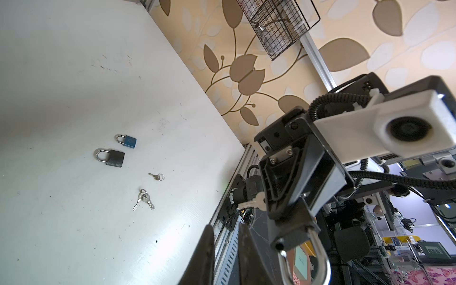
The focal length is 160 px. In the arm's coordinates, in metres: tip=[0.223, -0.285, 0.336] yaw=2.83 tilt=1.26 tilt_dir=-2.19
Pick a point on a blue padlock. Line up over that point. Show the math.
Blue padlock: pixel (129, 141)
Where the gripper would land: (96, 264)
Gap right in the image: about -0.034 m, ignoring height (the point only appears right of the landing spot because of the viewpoint)
Gap up in the image: about 0.222 m
Image right, in the arm's axes = (cos(yaw), sin(yaw)) = (cos(2.83), sin(2.83)) = (-0.952, 0.307)
Image up, in the arm's axes = (-sin(yaw), cos(yaw)) = (-0.307, -0.952)
Move = gap right * image right + gap up * image up = -0.034 * (-0.952, 0.307) + 0.222 * (-0.307, -0.952) = (-0.036, -0.222) m
New position = tip + move = (0.223, -0.285) + (-0.036, -0.222) = (0.187, -0.507) m
Distance to move = sqrt((-0.036)^2 + (-0.222)^2) = 0.225 m
Lined up before the move (within 0.02 m)? 0.225 >= 0.02, so no
